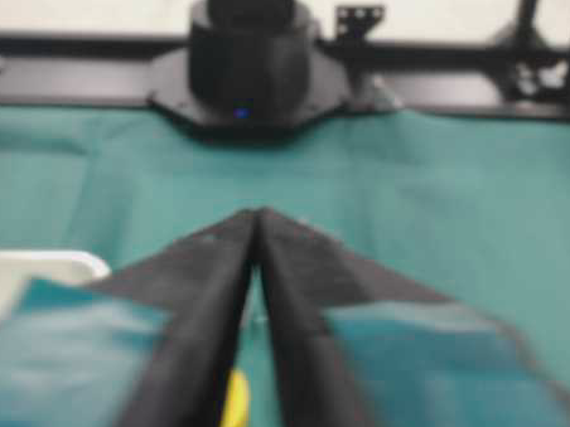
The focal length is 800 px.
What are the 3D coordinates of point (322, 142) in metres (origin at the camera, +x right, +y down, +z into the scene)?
(0.035, -0.067, 0.768)

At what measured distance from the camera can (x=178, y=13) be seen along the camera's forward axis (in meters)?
2.902

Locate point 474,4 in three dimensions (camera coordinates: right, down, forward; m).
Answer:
(0.690, -0.762, 2.942)

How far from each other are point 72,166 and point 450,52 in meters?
0.476

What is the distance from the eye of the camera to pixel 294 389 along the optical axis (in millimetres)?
115

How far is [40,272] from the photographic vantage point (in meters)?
0.545

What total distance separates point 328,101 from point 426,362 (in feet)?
2.413

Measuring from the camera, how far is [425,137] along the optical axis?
2.565ft

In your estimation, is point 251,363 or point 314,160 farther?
point 314,160

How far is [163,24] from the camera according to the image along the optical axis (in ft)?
9.238

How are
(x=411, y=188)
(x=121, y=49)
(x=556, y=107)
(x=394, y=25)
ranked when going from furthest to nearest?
(x=394, y=25) > (x=121, y=49) > (x=556, y=107) > (x=411, y=188)

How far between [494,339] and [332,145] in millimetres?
689

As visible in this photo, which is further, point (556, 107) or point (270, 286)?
point (556, 107)

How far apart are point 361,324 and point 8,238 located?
1.904 ft

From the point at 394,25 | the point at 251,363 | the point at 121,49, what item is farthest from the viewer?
the point at 394,25

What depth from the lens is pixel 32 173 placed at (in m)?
0.707

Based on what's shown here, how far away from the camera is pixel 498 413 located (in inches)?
2.92

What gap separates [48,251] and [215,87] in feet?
0.842

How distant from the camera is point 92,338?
0.080 meters

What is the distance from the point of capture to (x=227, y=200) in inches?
26.66

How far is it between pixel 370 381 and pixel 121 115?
29.23 inches

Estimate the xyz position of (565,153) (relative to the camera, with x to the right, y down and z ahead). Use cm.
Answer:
(26.7, -5.8, 77.9)

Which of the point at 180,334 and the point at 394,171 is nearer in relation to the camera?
the point at 180,334
